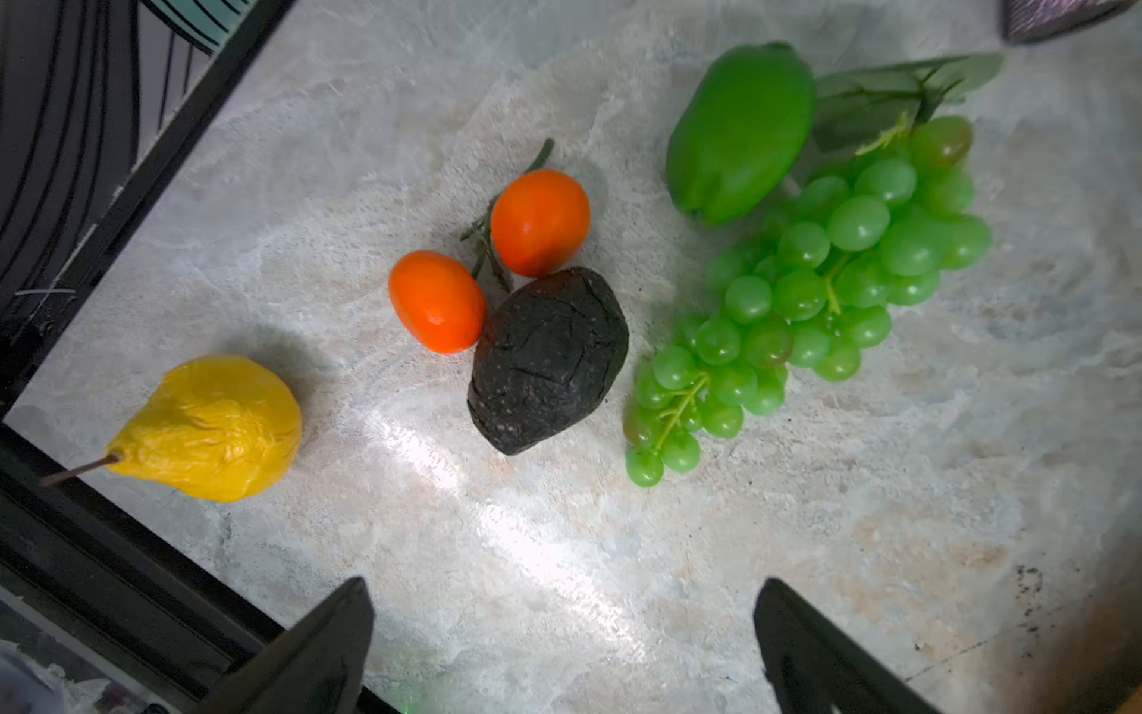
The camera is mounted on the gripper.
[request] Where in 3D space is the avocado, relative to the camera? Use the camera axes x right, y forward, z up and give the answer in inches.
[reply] (-0.2, 5.7, 0.1)
